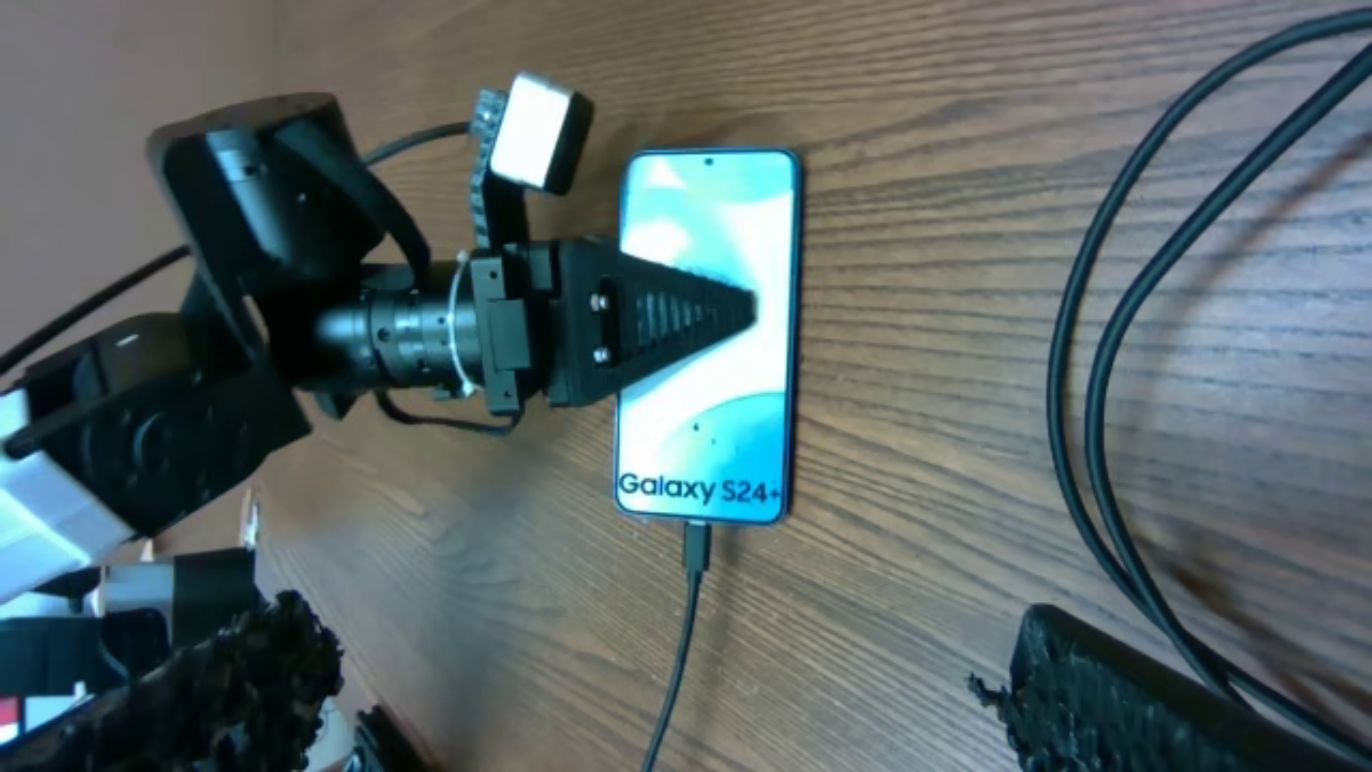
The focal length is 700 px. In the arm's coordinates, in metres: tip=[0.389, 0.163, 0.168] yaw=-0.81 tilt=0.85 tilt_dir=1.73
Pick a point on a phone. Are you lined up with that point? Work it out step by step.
Phone: pixel (712, 200)
Where the gripper would land if it went straight down: (1057, 495)
Offset right in the picture ≈ -0.133 m
Offset up in the picture ≈ 0.116 m
Picture right, in the arm's axes = (cos(yaw), sin(yaw)) = (cos(-0.81), sin(-0.81)) = (0.689, -0.724)
Picture up, in the arm's axes = (-sin(yaw), cos(yaw)) = (0.724, 0.689)
Move = offset right × picture right + offset up × picture up = -0.133 × (0.689, -0.724) + 0.116 × (0.724, 0.689) = (-0.008, 0.176) m
Goal = tip + move = (0.389, 0.163) + (-0.008, 0.176) = (0.381, 0.339) m
Length of the move = √((-0.008)² + 0.176²) = 0.176 m
Lined up (within 0.02 m)? 0.176 ≥ 0.02, so no
